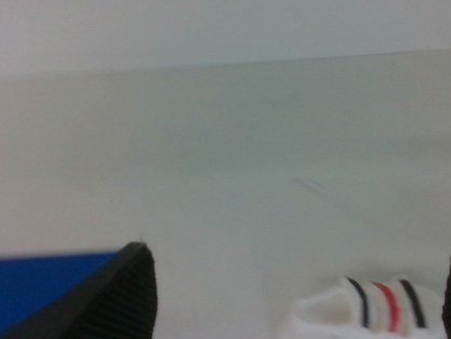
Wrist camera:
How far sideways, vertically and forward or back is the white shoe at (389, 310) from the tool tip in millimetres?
In gripper coordinates, the offset from the fingertips to the white shoe at (389, 310) is 82mm right, 187mm down and 218mm forward.
